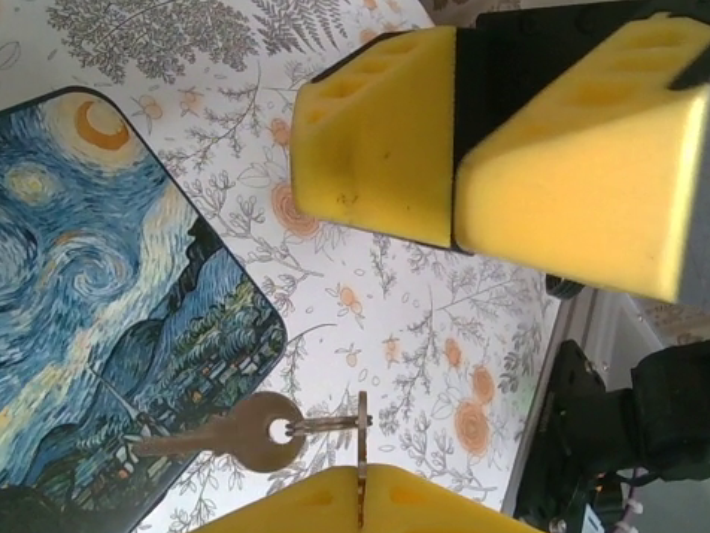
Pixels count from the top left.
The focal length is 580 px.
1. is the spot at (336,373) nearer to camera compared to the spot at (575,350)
Yes
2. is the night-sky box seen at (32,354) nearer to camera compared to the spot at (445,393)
Yes
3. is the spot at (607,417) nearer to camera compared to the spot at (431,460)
No
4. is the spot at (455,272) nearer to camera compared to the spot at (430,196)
No
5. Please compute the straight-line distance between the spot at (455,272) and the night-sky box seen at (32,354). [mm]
358 millimeters
